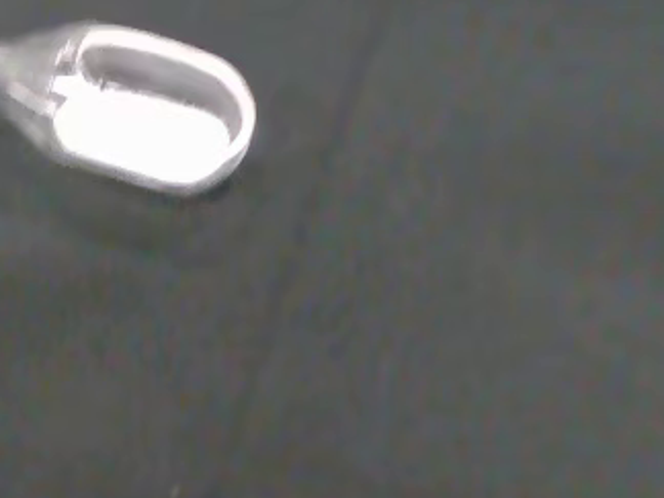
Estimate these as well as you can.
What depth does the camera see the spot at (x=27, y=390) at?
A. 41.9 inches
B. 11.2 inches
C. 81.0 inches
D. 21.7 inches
B.
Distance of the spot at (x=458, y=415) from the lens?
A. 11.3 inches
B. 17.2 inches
A.
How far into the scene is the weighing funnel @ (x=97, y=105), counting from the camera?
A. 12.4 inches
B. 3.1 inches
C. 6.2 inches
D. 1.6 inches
A.
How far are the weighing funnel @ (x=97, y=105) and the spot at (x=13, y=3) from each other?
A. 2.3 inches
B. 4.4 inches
A.
